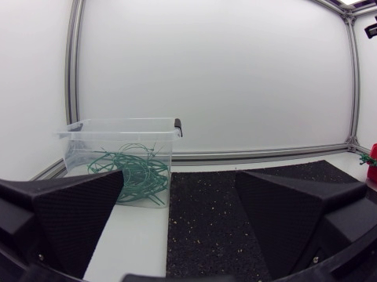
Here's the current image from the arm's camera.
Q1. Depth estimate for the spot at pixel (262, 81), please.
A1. 59.6 cm

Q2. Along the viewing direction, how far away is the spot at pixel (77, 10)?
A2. 43.9 cm

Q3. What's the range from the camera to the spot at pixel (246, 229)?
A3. 28.6 cm

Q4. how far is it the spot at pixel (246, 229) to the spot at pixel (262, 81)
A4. 52.0 cm

